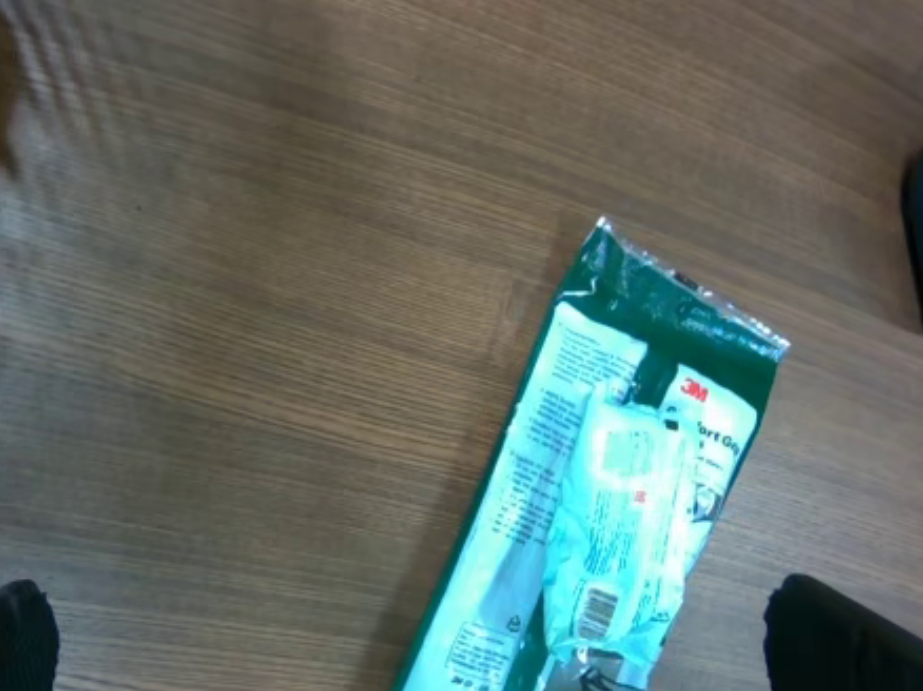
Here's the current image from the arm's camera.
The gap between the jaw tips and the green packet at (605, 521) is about 226 mm.
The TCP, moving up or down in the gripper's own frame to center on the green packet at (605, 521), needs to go 118 mm down.
